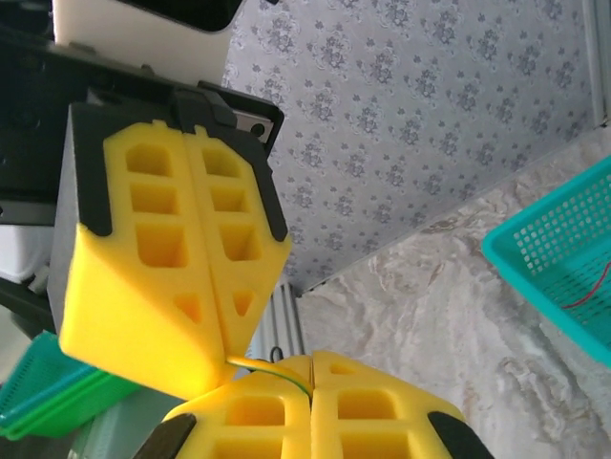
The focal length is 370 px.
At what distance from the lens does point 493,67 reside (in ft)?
2.103

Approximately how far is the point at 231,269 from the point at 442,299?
1.857ft

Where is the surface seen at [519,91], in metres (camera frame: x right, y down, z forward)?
(0.388, -0.252, 0.672)

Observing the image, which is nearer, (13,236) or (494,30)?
(13,236)

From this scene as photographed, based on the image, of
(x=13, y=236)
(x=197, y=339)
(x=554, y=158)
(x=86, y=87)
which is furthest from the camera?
(x=554, y=158)

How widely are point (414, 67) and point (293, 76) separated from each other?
0.205 m

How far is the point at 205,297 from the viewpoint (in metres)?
0.078

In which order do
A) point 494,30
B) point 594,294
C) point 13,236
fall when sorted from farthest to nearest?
point 494,30 → point 594,294 → point 13,236

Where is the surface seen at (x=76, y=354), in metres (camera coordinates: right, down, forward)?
(-0.051, 0.027, 0.081)

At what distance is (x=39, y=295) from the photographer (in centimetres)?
35.7

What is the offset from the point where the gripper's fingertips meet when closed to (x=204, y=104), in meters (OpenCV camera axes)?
(-0.032, -0.073, 0.019)

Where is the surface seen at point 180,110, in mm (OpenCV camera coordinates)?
(-35, -33, 104)

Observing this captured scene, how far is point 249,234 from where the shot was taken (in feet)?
0.314

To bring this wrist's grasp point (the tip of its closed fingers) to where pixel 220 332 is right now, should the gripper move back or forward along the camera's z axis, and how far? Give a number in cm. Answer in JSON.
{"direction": "back", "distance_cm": 1.8}

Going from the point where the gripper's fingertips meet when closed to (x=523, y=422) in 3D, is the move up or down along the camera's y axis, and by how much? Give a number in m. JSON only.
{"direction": "down", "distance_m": 0.185}

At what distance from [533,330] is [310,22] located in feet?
1.768

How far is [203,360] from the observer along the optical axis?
73 mm

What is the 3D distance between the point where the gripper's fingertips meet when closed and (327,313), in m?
0.621

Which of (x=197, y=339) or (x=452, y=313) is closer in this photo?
(x=197, y=339)

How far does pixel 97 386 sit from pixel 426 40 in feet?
3.096

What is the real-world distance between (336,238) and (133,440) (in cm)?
61.7

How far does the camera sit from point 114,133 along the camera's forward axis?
0.087m

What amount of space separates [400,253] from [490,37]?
39.8 cm

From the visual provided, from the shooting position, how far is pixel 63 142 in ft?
0.348

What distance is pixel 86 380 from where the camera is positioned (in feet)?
2.568

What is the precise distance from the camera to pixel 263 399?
0.072 meters

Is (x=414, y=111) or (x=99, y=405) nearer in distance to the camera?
(x=414, y=111)
